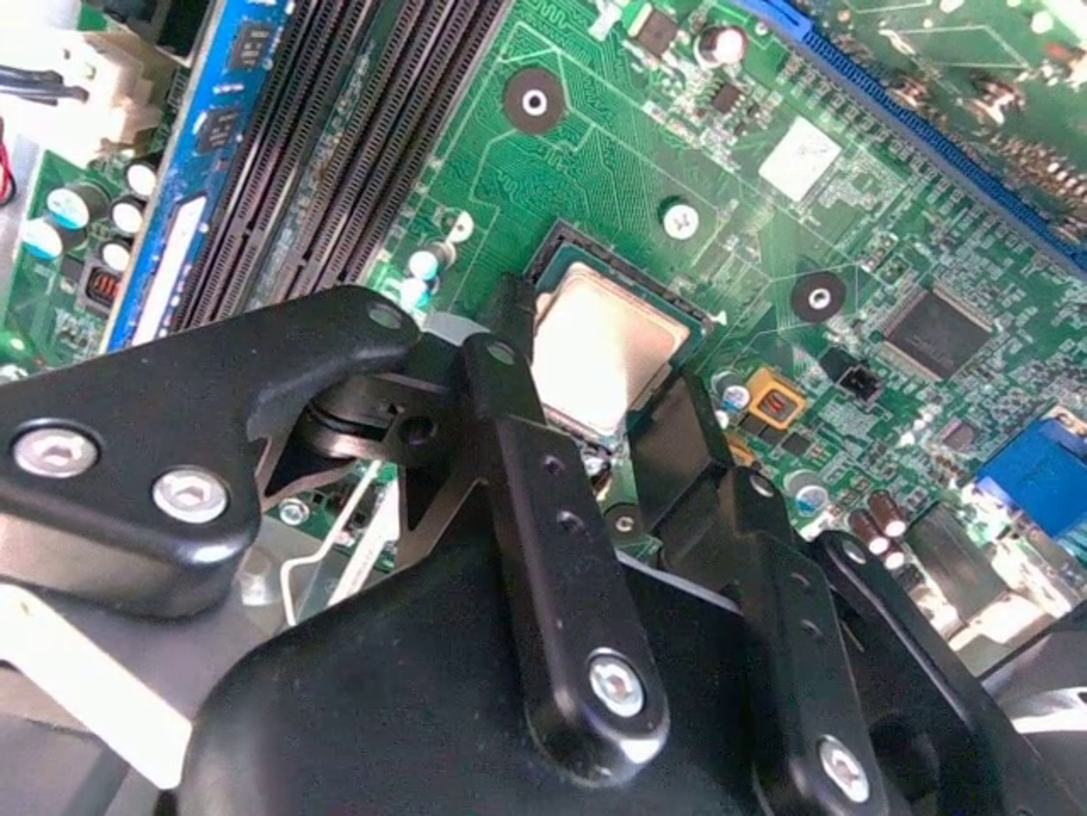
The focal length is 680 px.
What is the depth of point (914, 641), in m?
0.105
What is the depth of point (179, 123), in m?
0.102
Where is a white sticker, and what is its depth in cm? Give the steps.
Position in the image: (805, 153)
Edge pixels: (779, 144), (821, 176)
Apparent size = √((821 − 779)² + (176 − 144)²) = 53 px
Real size ≈ 1.1 cm
Distance = focal length × real size ÷ apparent size = 680 × 1.1 ÷ 53 = 14.1 cm
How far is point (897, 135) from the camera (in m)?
0.134
